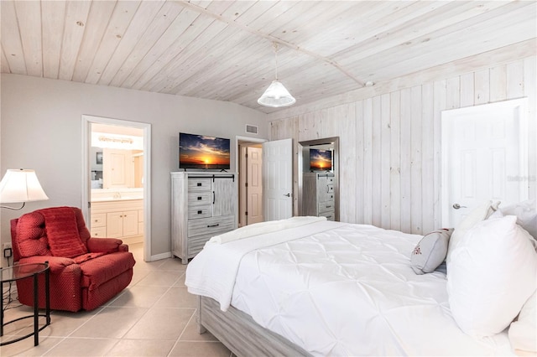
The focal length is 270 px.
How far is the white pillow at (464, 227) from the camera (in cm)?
148.4
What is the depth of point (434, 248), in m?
1.453
